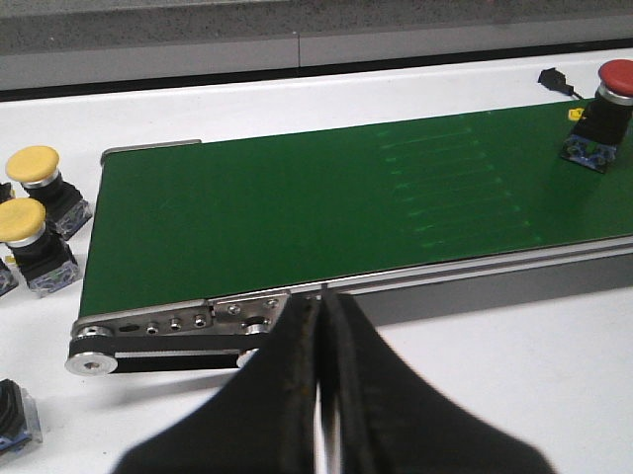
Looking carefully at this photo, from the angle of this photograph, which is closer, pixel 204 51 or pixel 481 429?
pixel 481 429

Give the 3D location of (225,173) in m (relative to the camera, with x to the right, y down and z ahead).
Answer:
(-0.072, -0.032, 0.376)

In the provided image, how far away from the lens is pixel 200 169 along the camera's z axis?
0.38 m

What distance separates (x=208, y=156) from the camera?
1.274ft

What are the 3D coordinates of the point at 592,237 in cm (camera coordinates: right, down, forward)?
(18.8, 1.5, 33.4)

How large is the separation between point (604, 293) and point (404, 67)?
1.139ft

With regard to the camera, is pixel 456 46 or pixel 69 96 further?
pixel 456 46

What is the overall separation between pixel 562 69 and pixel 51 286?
0.59 meters

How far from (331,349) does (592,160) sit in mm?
350

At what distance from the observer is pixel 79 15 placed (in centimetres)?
48.9

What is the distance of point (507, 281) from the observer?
391mm

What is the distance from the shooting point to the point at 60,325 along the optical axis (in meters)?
0.37

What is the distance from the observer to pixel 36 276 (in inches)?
14.37

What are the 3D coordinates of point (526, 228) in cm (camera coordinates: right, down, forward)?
(14.6, 0.9, 33.9)

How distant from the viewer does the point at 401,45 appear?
579mm

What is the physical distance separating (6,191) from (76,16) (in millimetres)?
199

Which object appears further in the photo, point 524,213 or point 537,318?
point 537,318

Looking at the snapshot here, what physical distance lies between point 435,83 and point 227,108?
24.6 cm

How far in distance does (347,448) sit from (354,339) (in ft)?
0.09

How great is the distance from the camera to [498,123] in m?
0.41

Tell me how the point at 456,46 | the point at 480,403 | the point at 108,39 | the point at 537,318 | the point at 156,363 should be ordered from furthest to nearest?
the point at 456,46 > the point at 108,39 > the point at 537,318 > the point at 480,403 > the point at 156,363

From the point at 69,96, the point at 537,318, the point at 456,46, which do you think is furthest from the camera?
the point at 456,46

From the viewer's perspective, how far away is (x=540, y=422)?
0.32 metres
